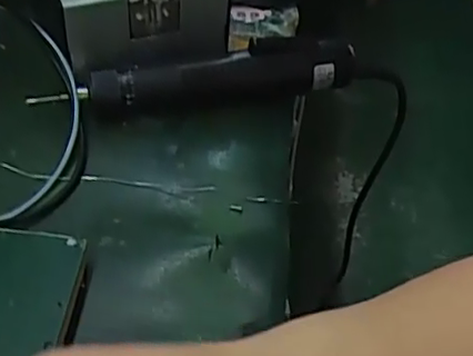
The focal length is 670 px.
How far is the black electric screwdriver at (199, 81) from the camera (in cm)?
48.9
